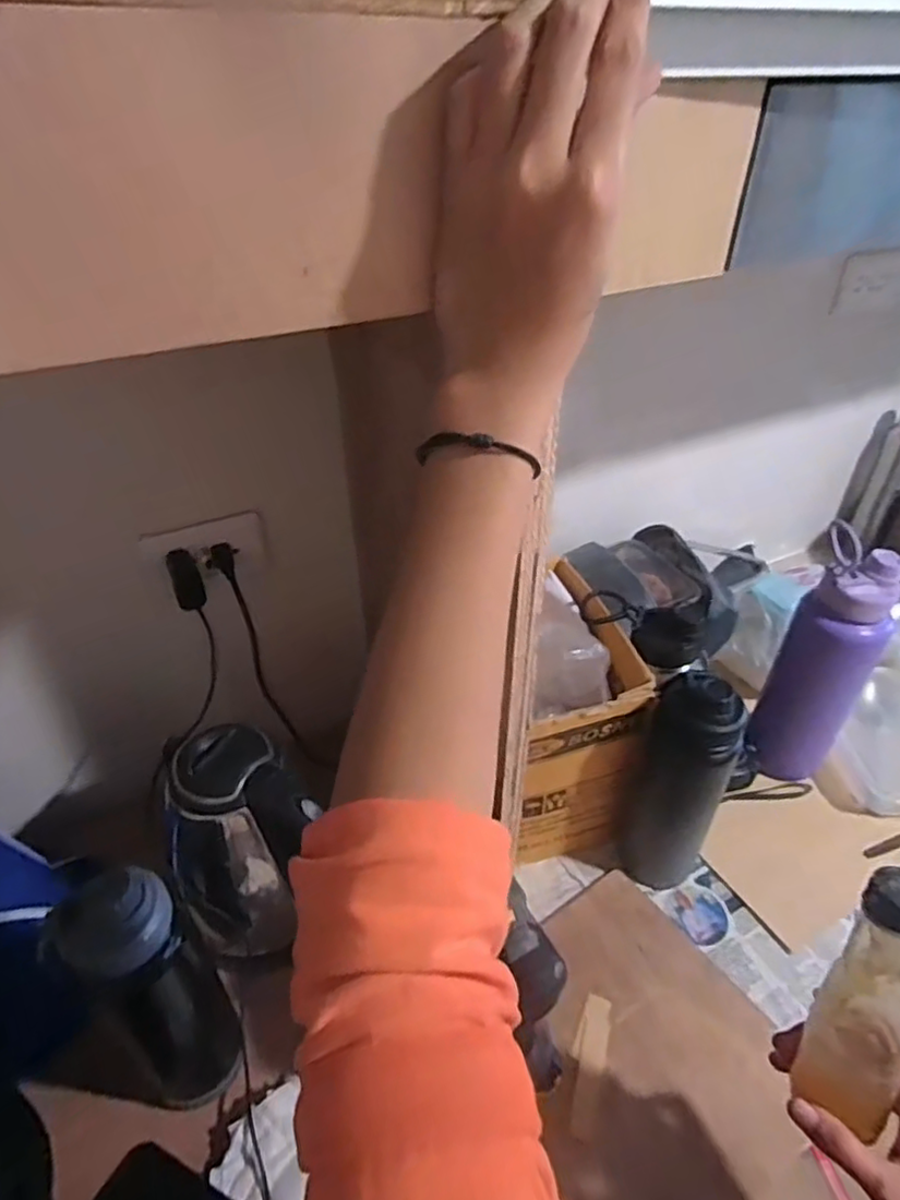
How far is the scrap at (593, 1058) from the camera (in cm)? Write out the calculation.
Opposite edges: (597, 994), (578, 1139)
True size ≈ 12.4 cm
Size in pixels = √((597 - 578)² + (1139 - 994)²) = 146 px
Focal length ≈ 670 px
Distance = focal length × true size / size in pixels = 670 × 12.4 / 146 = 56.9 cm
